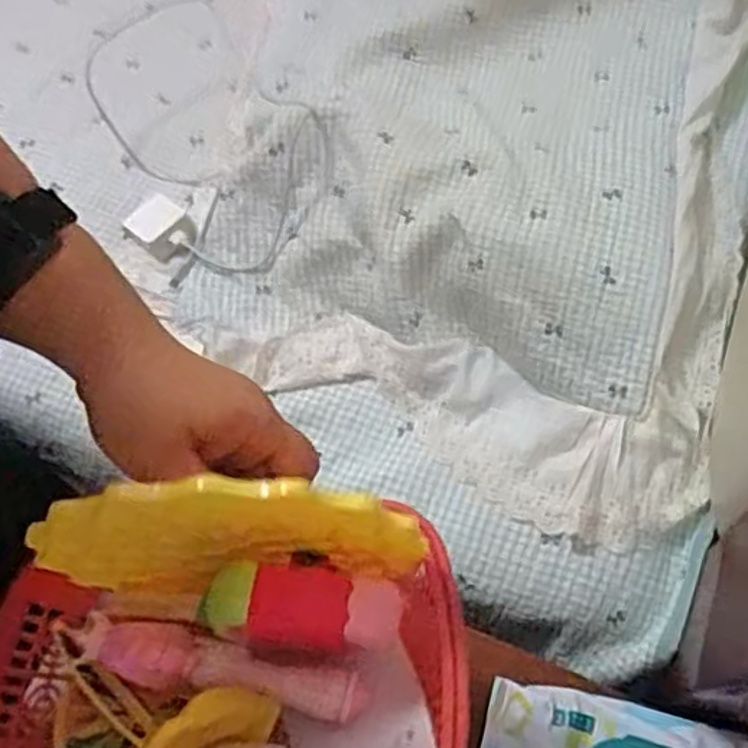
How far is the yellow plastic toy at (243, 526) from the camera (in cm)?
34.7
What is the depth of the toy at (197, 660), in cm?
36.8
